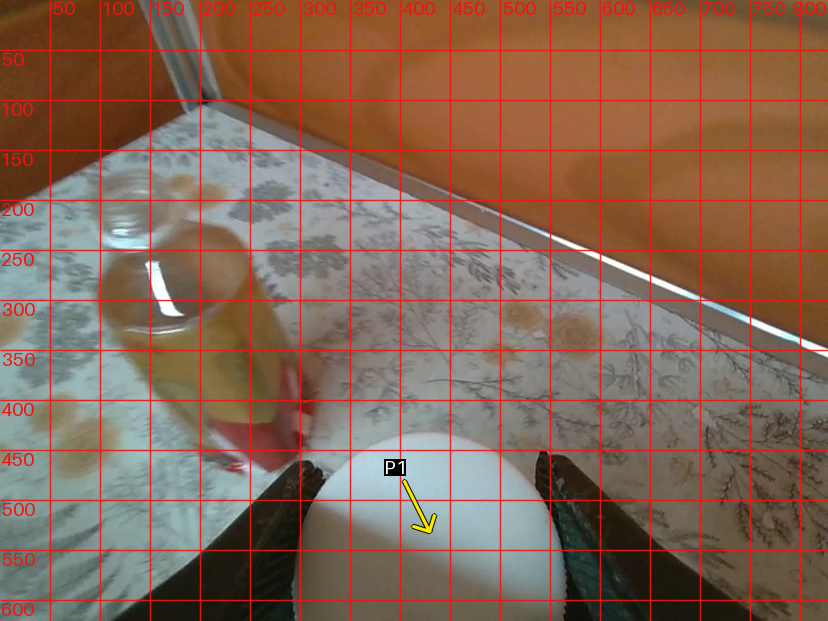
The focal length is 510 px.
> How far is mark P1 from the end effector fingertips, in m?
0.018 m.
